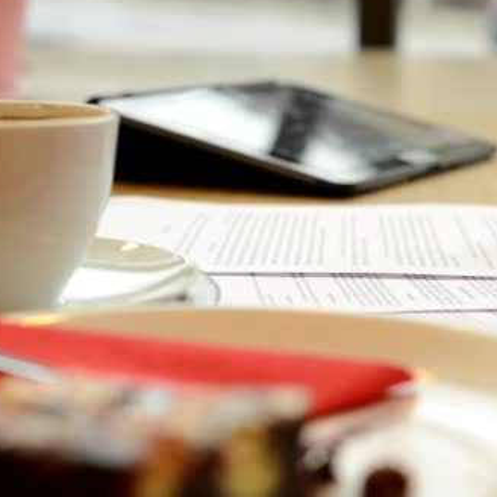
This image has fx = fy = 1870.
Does the tablet computer appear deeper in the image than the printed document at pixel (353, 238)? Return JSON. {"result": true}
Does the point at (285, 185) appear deeper in the image than the white saucer at pixel (137, 278)? Return JSON. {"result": true}
Does the point at (32, 161) appear deeper in the image than the point at (0, 38)? Return JSON. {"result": false}
